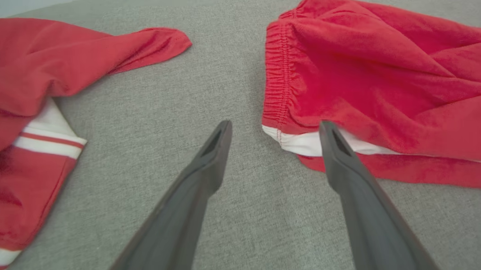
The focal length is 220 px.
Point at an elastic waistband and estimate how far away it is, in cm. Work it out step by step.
Position in the image: (279, 78)
Endpoints: (275, 127), (279, 20)
Size in the image = √((279 - 275)² + (127 - 20)²) = 107 px
Actual size ≈ 7.3 cm
Depth = focal length · actual size / size in the image = 220 · 7.3 / 107 = 15.0 cm
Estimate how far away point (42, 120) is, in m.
0.16
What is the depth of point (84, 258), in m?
0.13
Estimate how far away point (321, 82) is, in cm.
15.7
